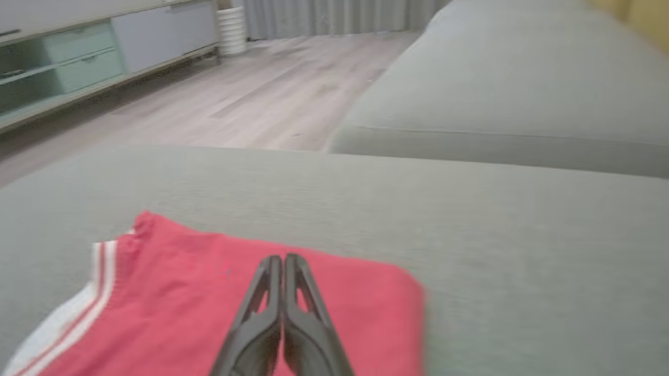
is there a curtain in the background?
yes, there's a grey curtain hanging at the back of the room.
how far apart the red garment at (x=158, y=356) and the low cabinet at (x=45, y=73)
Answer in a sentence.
The 3D distance between the red garment at (x=158, y=356) and the low cabinet at (x=45, y=73) comes to 90.0 inches.
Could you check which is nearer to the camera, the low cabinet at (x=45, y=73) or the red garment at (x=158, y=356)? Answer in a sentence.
Checking the low cabinet at (x=45, y=73) against the red garment at (x=158, y=356), the one with less depth is the red garment.
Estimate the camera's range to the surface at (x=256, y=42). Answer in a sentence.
The estimated depth of the surface at (x=256, y=42) from the camera is 152.4 inches.
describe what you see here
a gripper is pointing at a red piece of clothing with white trim, lying on a grey-green upholstered surface. behind it there's another cushioned section on the right, a pale wood-look floor, and a low cabinet with drawers on the left. a curtain and a white ribbed container are at the back.
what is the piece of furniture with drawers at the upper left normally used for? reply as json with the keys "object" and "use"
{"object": "low cabinet", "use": "storing household items"}
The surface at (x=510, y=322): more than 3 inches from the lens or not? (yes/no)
Yes.
